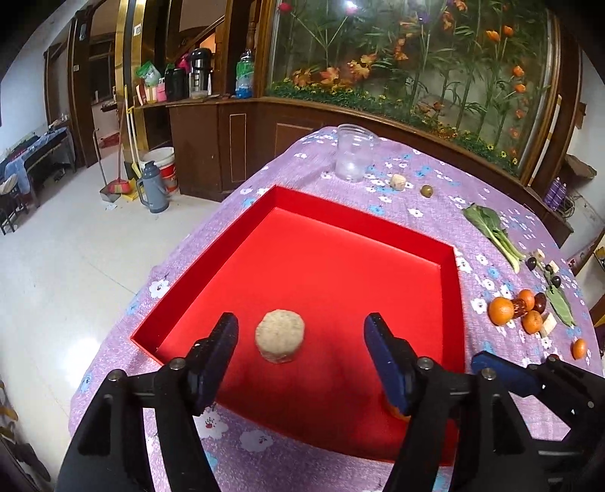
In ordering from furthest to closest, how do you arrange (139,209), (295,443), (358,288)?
(139,209), (358,288), (295,443)

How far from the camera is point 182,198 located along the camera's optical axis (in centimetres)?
156.2

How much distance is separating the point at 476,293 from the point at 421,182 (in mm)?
292

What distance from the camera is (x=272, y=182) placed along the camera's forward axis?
32.4 centimetres

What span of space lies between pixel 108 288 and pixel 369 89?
6.038 ft

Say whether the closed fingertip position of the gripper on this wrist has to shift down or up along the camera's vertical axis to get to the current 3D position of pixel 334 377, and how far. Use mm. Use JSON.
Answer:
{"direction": "down", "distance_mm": 56}

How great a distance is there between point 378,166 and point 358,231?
9.86 inches

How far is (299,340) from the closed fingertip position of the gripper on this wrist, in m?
0.025

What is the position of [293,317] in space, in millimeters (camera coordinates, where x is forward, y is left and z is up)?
(155, 6, -43)

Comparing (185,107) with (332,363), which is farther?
(185,107)

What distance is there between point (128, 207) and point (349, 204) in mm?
1857

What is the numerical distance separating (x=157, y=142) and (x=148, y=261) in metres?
1.128

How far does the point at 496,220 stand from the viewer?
344 mm

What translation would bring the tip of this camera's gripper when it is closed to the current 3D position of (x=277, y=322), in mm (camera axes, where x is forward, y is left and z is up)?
(19, 16, -10)

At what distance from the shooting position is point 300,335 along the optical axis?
14.7cm

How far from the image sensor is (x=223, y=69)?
3.373 feet

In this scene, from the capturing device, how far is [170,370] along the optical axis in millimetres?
68

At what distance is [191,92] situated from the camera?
3.681 ft

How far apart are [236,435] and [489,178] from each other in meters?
1.616

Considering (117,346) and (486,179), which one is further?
(486,179)

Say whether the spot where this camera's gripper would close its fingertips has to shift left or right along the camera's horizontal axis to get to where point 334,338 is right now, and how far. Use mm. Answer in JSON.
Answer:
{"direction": "right", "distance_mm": 26}

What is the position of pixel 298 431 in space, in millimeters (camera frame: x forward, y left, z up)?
(123, 2, -118)

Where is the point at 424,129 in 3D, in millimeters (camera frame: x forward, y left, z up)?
(1050, -700, 718)

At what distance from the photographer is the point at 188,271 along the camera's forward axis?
0.170 m

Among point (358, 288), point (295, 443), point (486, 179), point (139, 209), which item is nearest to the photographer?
point (295, 443)

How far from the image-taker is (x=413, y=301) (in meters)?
0.214
